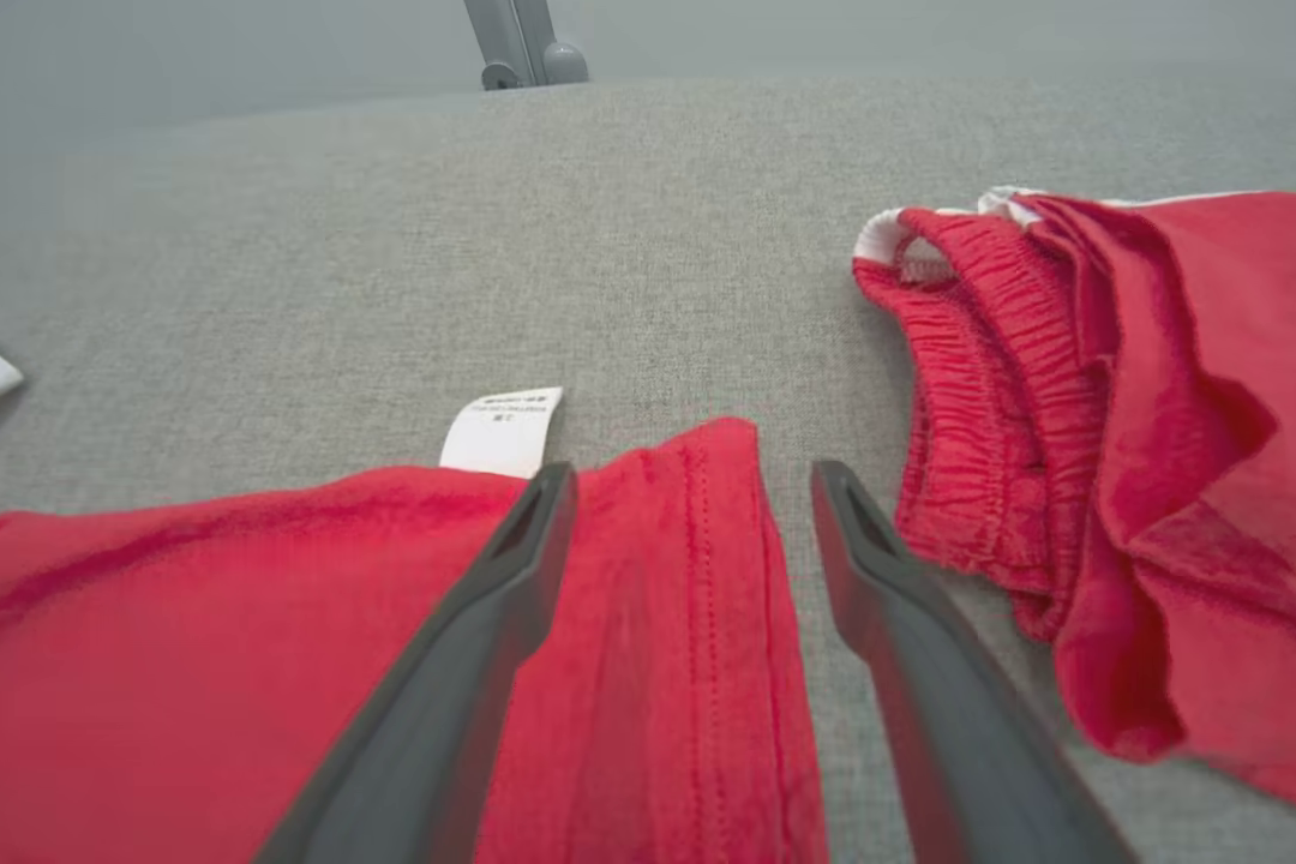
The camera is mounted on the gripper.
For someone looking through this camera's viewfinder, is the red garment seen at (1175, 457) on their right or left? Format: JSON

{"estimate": "right"}

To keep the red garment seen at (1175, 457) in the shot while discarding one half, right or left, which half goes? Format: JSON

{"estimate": "left"}

